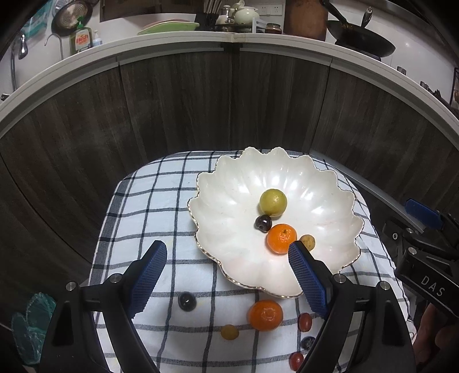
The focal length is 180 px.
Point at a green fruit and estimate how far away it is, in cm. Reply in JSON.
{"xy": [273, 201], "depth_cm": 27.8}
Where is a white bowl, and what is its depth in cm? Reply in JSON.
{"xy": [223, 210], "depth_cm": 30.8}
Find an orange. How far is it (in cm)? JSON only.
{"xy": [279, 237], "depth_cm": 24.1}
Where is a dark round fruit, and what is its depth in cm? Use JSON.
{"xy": [187, 301], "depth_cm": 19.3}
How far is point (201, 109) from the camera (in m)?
0.599
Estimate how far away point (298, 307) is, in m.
0.201
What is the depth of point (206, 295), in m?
0.218
